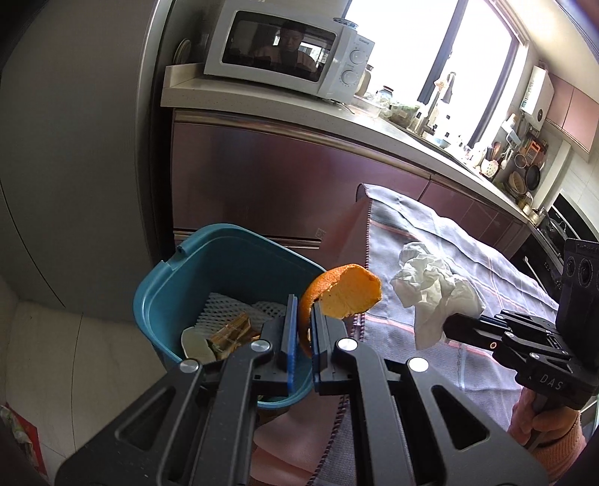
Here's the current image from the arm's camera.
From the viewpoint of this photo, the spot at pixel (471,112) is 120 cm away.
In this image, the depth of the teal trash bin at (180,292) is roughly 26 cm.
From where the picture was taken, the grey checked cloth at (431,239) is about 33 cm away.
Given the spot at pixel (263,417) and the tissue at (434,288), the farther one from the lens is the spot at pixel (263,417).
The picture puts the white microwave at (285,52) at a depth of 47 cm.
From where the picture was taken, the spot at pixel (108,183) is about 33 cm away.
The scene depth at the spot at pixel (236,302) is 34 cm.
